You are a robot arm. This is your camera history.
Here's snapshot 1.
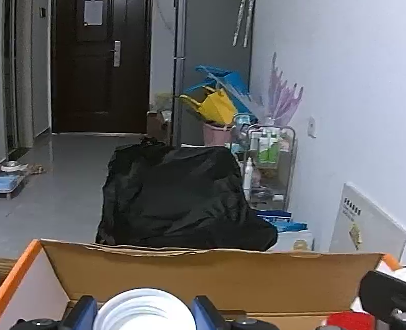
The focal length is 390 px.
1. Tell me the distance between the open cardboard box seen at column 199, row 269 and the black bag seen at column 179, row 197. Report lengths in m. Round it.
1.0 m
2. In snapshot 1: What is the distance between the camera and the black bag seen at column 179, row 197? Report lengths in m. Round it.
1.4 m
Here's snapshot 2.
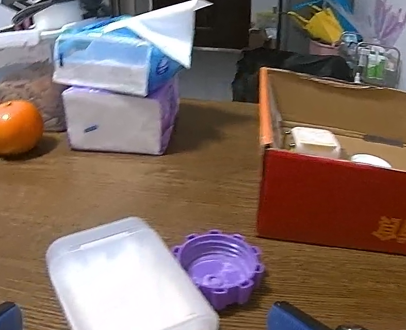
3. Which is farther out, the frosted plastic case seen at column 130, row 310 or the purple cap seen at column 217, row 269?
the purple cap
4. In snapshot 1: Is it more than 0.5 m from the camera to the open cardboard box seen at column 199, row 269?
nope
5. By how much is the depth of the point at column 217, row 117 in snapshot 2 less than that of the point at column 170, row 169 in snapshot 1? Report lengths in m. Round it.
0.9 m
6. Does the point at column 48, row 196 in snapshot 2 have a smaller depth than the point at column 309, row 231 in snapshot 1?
yep
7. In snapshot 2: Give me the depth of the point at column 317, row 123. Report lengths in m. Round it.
0.5 m
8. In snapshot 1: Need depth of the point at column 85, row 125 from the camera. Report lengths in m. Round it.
4.4 m
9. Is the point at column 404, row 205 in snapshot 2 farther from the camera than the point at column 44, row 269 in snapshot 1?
nope
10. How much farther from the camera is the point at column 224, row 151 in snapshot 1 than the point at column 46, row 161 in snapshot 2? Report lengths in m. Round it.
1.0 m
